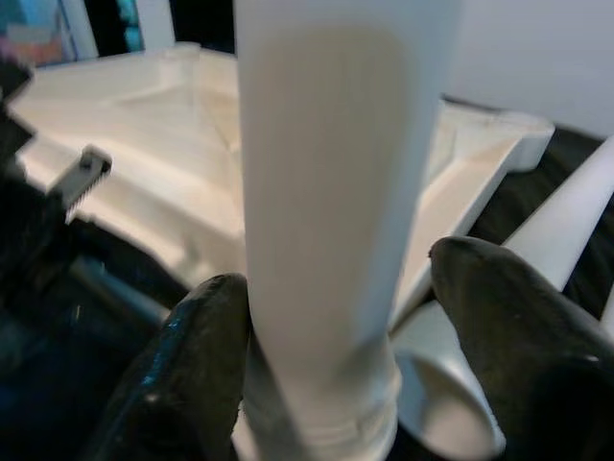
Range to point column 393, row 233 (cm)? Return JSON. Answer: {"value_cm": 7.3}
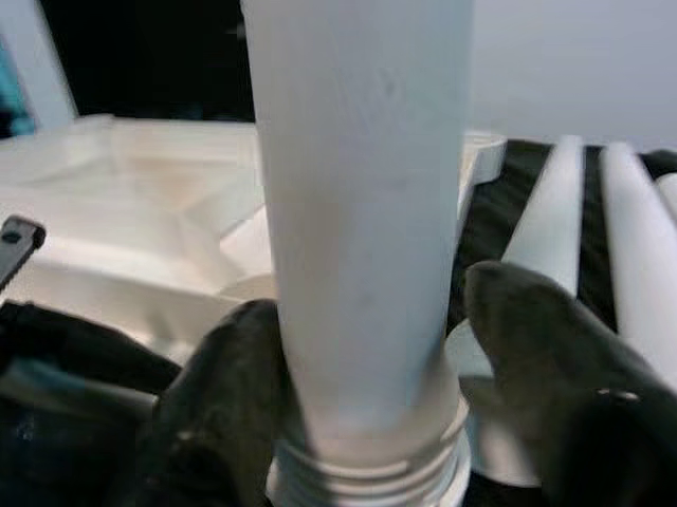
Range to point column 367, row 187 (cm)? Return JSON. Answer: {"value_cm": 6.5}
